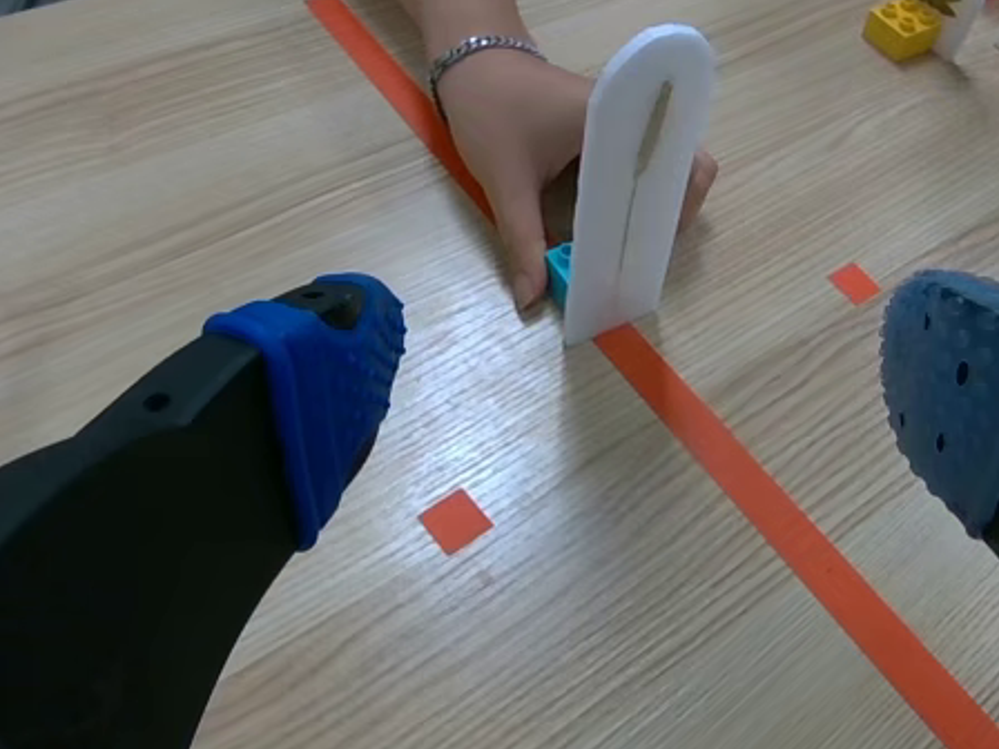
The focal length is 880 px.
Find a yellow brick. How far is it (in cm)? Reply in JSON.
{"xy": [906, 25], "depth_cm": 52.6}
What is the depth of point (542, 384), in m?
0.36
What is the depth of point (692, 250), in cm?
42.0
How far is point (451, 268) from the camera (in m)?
0.40
